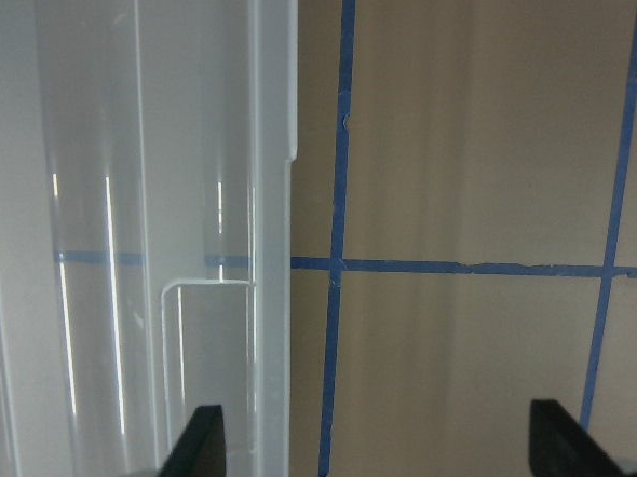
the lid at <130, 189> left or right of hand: left
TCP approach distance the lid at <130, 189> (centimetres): 23.5
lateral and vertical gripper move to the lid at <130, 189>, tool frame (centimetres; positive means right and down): (-17.2, -6.6)
